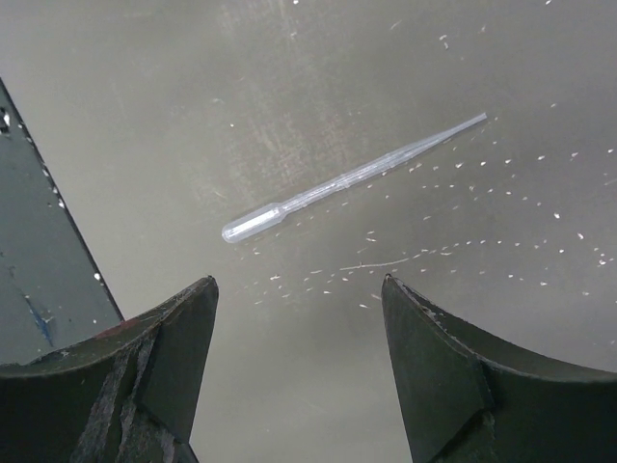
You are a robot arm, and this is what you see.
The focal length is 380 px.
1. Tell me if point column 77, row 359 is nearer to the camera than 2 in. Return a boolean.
False
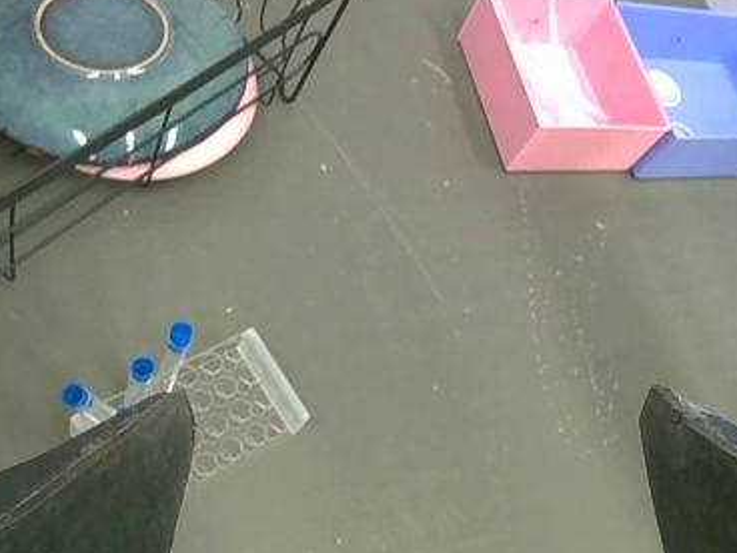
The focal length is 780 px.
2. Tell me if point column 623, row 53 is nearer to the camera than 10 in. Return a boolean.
False
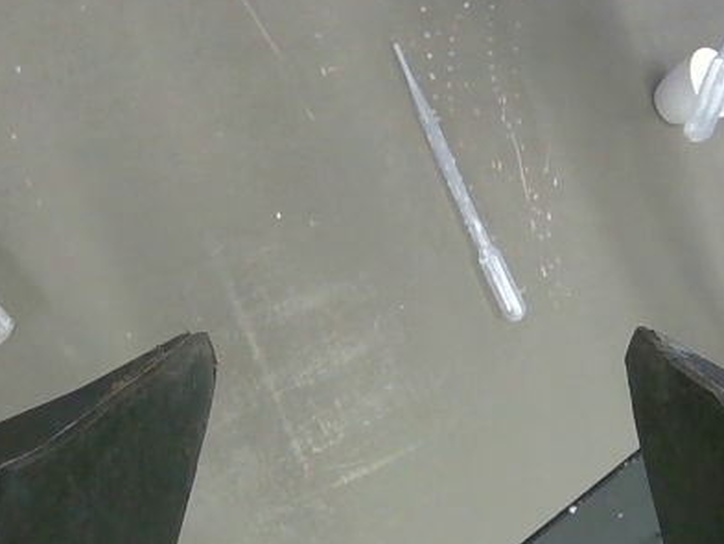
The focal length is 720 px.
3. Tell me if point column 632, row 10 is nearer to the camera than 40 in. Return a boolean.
True
